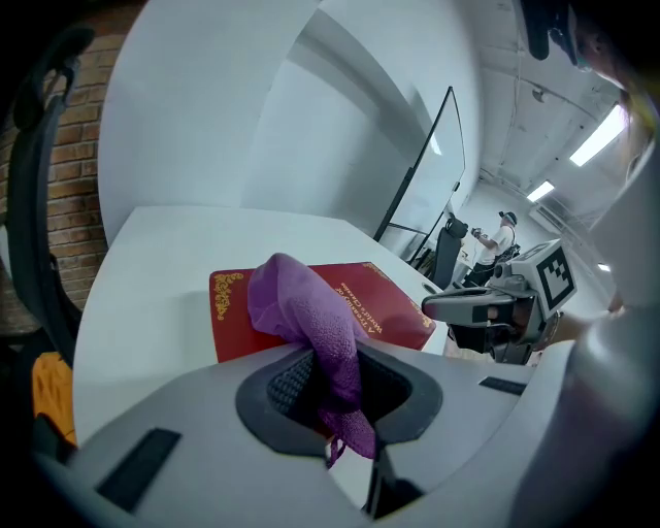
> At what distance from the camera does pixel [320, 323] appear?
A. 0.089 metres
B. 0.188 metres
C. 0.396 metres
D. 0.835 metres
A
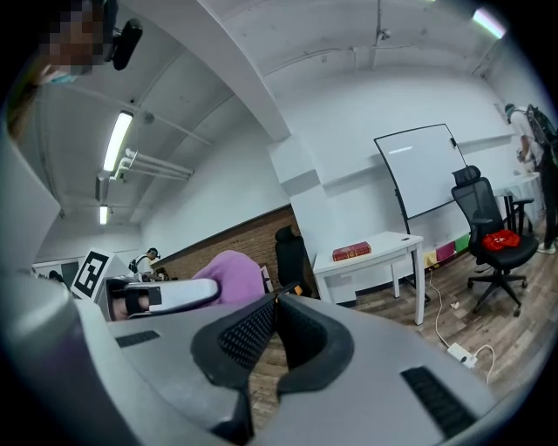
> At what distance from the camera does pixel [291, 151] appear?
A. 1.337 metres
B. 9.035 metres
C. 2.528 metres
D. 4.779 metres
A
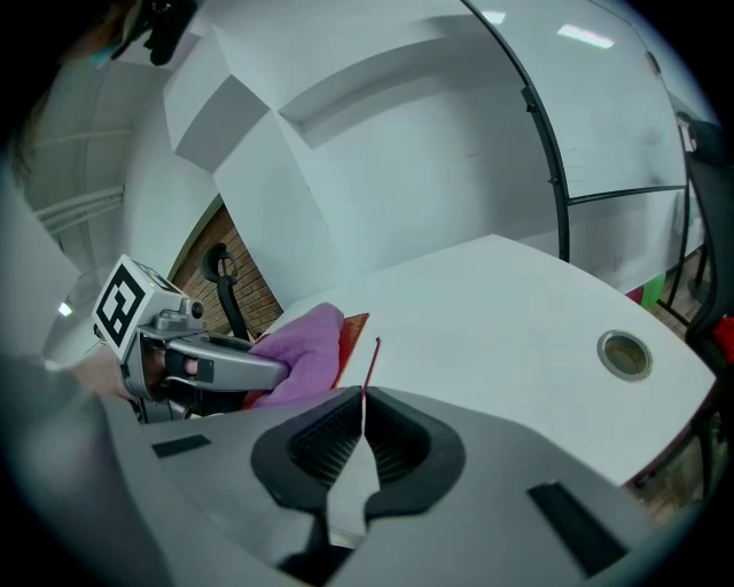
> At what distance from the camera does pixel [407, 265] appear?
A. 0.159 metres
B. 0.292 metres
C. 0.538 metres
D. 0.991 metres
C
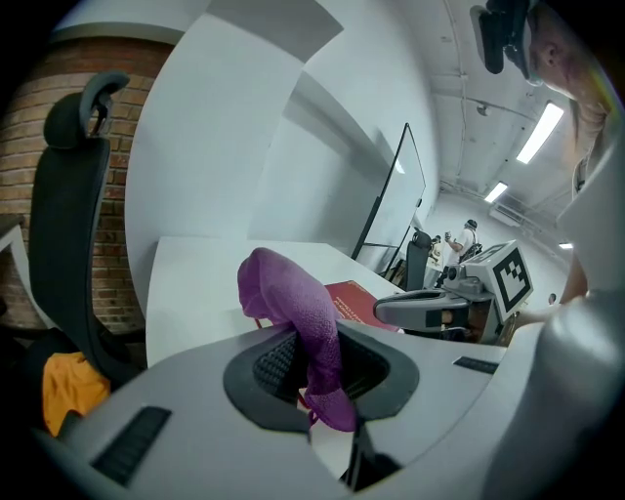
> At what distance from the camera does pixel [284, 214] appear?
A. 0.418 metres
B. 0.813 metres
B
